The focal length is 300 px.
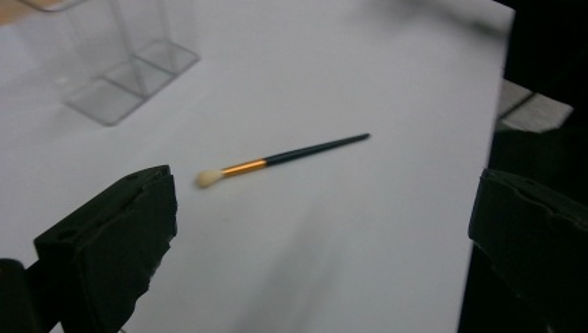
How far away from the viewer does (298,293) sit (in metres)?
0.206

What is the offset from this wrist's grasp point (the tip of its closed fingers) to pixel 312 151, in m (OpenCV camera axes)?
(0.007, -0.021, 0.160)

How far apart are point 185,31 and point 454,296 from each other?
0.321 metres

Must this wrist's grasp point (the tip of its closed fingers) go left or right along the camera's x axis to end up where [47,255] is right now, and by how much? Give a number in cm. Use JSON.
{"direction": "left", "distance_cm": 5.4}

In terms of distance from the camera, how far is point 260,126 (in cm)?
28.3

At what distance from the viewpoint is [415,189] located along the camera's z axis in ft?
0.889

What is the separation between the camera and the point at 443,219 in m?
0.257

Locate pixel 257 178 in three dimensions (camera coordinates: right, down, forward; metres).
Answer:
(-0.031, 0.010, 0.252)

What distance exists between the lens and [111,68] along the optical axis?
23.1cm

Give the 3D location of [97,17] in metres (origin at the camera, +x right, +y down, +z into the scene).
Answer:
(-0.134, -0.102, 0.203)

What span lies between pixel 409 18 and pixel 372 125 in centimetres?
24.8

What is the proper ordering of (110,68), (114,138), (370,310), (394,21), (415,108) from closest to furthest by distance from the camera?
1. (370,310)
2. (110,68)
3. (114,138)
4. (415,108)
5. (394,21)

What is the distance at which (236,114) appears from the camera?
0.288 metres

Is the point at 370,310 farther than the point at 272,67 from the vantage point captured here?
No

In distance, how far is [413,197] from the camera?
265 millimetres

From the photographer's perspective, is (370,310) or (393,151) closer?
(370,310)

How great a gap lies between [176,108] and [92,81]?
7.2 cm

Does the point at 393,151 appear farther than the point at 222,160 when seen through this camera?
Yes

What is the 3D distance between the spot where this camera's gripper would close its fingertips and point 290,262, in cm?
12.1

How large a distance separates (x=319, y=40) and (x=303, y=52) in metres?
0.035

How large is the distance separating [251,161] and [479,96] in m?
0.298

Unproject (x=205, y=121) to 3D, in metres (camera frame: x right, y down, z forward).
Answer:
(-0.081, -0.042, 0.278)

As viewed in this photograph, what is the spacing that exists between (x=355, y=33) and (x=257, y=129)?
22.0 cm

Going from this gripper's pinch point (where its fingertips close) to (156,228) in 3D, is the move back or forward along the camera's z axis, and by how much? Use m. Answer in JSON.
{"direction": "back", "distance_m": 0.035}

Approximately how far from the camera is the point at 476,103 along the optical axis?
0.357 meters

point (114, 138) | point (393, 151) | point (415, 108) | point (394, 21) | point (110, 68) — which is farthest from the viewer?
point (394, 21)

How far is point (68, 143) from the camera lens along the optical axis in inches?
9.56
